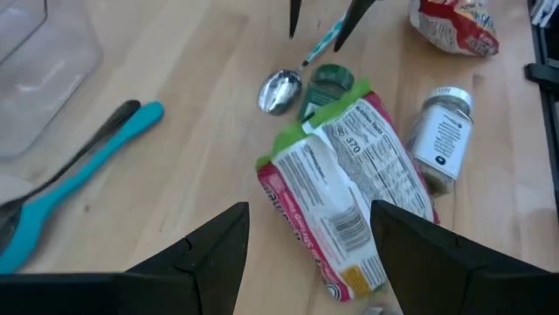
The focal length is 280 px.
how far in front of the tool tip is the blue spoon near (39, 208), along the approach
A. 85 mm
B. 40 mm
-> A
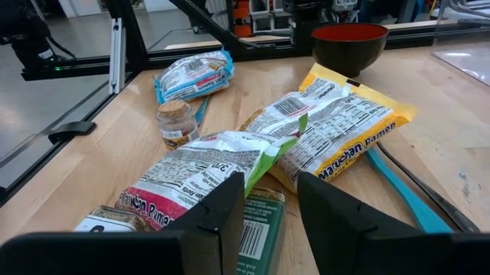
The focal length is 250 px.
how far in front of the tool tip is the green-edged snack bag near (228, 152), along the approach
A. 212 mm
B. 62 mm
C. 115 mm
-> B
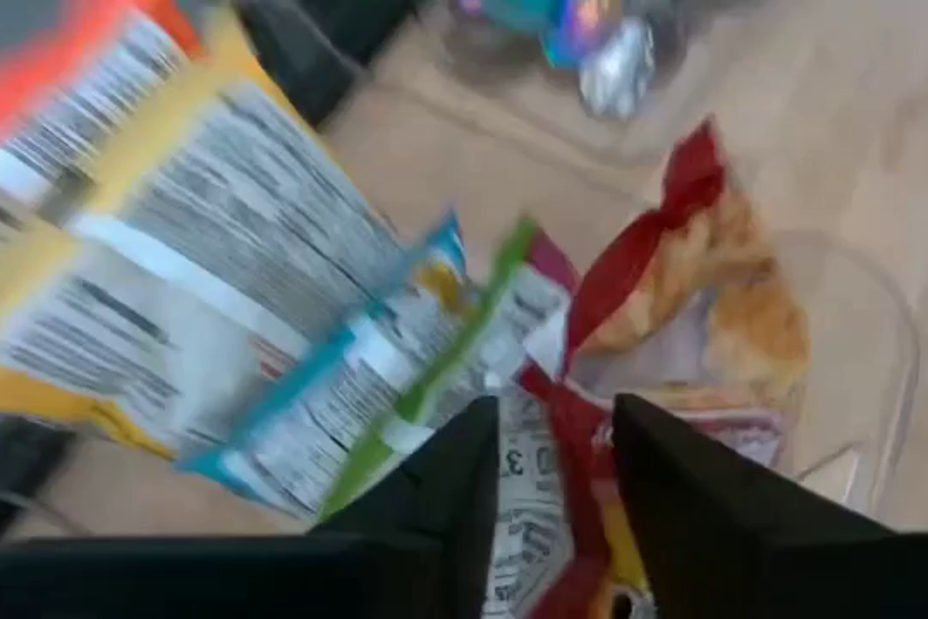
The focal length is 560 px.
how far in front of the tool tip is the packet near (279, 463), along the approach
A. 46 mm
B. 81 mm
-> A
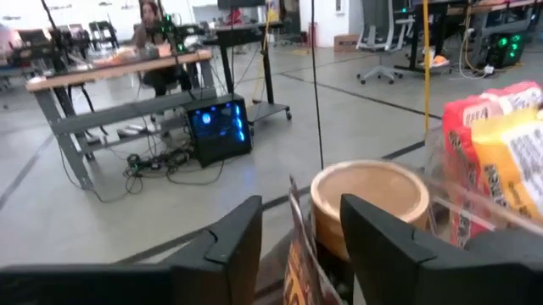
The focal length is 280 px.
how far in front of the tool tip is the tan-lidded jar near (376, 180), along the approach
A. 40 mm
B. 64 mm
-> A
